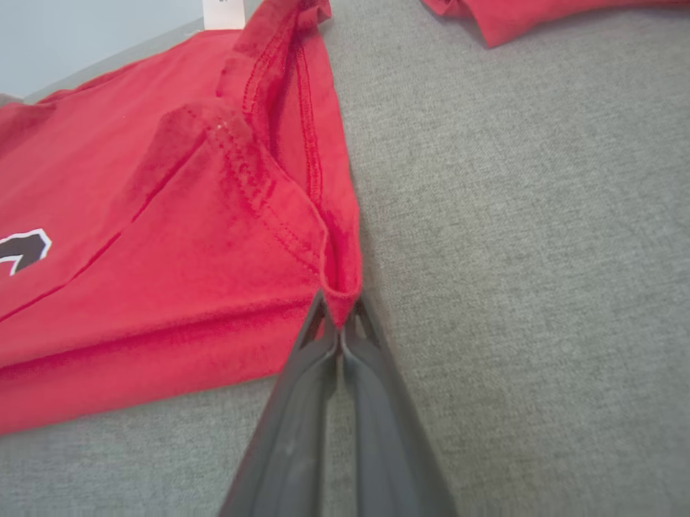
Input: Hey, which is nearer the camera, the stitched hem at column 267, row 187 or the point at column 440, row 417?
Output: The point at column 440, row 417 is the nearer one.
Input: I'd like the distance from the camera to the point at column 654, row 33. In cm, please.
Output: Somewhere near 13.4 cm.
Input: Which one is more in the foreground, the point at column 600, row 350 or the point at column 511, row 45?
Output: Looks like the point at column 600, row 350.
